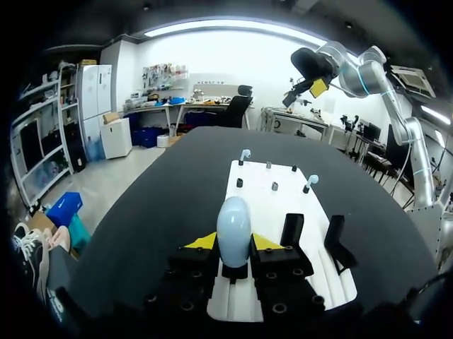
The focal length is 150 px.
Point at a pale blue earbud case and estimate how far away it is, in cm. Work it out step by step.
Pixel: (233, 224)
Opposite edges: (216, 232), (250, 232)
Size in pixels = 250 - 216 = 34 px
Actual size ≈ 2.3 cm
Depth = focal length * actual size / size in pixels = 150 * 2.3 / 34 = 10.1 cm
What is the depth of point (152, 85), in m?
2.465
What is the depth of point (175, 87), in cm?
253.3
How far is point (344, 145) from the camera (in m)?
3.011
